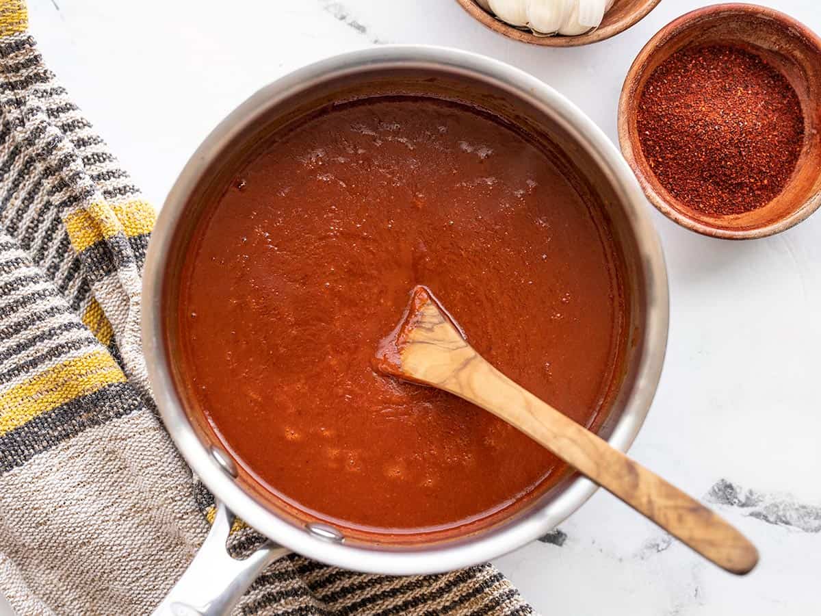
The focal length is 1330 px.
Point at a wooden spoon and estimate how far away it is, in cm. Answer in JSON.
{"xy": [551, 428], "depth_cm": 52.5}
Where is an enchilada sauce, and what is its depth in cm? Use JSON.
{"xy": [354, 286], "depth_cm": 56.3}
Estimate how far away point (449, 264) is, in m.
0.56
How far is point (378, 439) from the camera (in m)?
0.57
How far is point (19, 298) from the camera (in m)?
0.60
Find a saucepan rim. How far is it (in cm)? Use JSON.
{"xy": [479, 542], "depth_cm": 56.1}
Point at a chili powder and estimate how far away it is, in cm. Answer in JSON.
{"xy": [720, 129], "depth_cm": 63.5}
